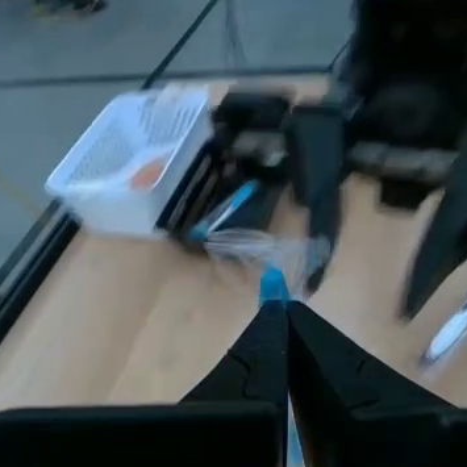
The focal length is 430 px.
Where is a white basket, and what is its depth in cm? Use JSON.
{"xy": [150, 130], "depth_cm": 60.9}
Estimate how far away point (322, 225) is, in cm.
16.8
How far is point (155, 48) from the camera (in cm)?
298.2
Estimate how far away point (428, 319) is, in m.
0.370
